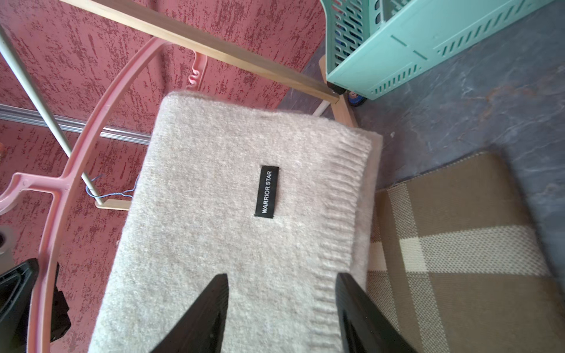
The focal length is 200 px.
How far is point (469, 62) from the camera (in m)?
0.19
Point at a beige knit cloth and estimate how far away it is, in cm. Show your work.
Location: (193, 234)
Edge pixels: (126, 219), (367, 264)
Size in pixels = sqrt((367 - 126)^2 + (264 - 219)^2) = 245 px
True size: about 23.8 cm
Distance = focal length * true size / size in pixels = 200 * 23.8 / 245 = 19.4 cm
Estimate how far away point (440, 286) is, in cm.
18.4
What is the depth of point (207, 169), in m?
0.20
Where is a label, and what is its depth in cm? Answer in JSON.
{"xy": [269, 172], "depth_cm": 20.4}
